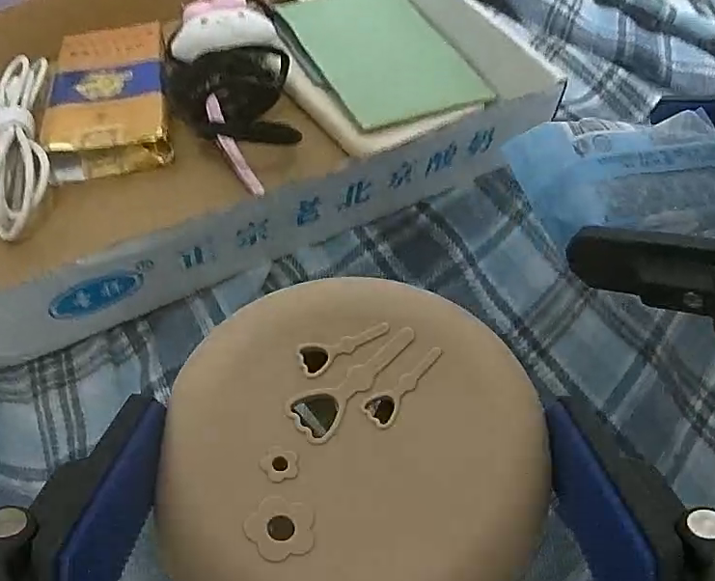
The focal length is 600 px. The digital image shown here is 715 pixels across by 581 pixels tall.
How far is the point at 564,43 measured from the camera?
0.919ft

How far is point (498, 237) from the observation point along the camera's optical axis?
21.6cm

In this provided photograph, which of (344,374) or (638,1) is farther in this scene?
(638,1)

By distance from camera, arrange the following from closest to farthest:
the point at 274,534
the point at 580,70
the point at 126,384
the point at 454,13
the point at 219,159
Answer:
1. the point at 274,534
2. the point at 126,384
3. the point at 219,159
4. the point at 454,13
5. the point at 580,70

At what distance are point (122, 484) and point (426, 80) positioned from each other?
20.8 centimetres

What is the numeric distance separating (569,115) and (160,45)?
0.641 feet

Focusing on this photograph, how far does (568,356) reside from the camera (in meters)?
0.186

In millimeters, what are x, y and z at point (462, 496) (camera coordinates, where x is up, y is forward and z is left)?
(-37, 102, -19)

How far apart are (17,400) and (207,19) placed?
0.174 m

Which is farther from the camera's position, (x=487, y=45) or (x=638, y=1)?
(x=638, y=1)

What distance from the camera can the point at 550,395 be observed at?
178 millimetres

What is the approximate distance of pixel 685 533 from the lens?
72 mm

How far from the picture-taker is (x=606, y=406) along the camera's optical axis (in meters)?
0.175

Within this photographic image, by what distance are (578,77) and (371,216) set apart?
14.9 centimetres

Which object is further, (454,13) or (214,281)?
(454,13)

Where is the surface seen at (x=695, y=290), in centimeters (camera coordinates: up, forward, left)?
(-0.1, 12.6, -8.1)

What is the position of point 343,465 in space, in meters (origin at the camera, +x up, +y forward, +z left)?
(-0.032, 0.106, 0.003)

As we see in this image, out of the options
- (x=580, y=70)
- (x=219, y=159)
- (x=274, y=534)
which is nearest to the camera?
(x=274, y=534)

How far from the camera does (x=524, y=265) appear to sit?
0.209 metres

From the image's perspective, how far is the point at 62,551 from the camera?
0.232 feet

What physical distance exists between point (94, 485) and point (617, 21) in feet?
1.103

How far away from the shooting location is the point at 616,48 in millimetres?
280

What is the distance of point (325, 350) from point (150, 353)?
0.265 ft
